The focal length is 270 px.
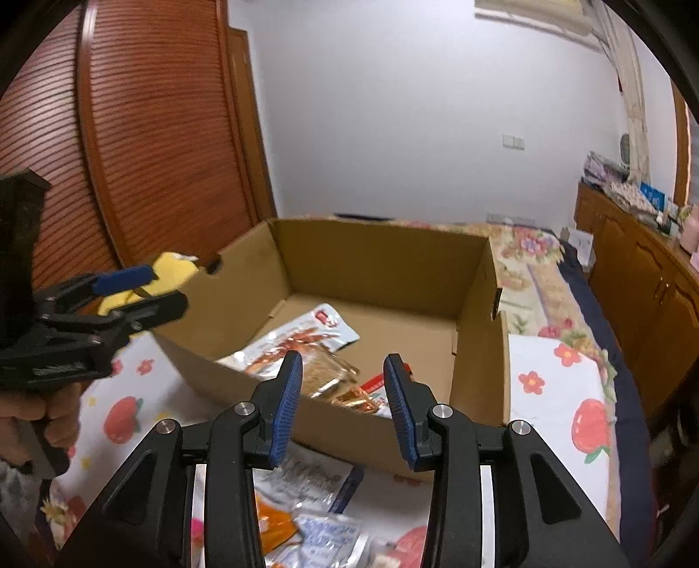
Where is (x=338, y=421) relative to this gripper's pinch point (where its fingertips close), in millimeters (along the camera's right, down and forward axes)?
(-3, 40, 13)

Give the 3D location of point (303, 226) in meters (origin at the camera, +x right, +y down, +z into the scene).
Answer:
(-0.053, -0.085, 0.357)

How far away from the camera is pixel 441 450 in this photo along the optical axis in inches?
2.49

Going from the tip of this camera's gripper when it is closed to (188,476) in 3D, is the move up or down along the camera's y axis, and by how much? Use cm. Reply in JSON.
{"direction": "down", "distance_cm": 1.7}

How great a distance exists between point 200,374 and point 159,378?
0.166 meters

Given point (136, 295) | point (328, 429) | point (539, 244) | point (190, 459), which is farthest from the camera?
point (539, 244)

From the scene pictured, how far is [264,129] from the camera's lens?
6.231ft

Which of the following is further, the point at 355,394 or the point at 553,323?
the point at 553,323

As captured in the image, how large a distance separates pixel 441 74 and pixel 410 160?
0.701m

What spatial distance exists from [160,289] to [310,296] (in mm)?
489

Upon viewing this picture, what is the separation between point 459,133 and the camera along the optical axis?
1.495 metres

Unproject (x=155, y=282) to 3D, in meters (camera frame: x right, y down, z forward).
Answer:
(-0.521, -0.017, 0.619)

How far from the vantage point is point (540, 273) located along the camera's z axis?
2.729 ft

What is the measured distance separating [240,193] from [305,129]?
3.500 ft

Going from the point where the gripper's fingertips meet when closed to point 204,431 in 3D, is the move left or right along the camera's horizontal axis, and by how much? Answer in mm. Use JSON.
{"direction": "left", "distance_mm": 43}

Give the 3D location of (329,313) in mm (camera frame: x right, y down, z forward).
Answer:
(-18, 33, 359)

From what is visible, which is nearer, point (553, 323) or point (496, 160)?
point (553, 323)

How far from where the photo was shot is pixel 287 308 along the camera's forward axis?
40.1 cm

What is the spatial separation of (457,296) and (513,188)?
1.808m

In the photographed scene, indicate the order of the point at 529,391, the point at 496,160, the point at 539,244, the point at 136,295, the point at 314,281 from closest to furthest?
the point at 529,391 → the point at 314,281 → the point at 136,295 → the point at 539,244 → the point at 496,160

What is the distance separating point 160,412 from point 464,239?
0.421 metres

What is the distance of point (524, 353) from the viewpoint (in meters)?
0.271

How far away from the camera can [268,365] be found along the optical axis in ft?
0.950

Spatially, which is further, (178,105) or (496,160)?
(496,160)

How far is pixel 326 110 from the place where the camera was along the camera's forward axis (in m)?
1.685

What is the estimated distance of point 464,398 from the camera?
195 mm

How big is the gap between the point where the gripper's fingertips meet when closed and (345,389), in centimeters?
14.4
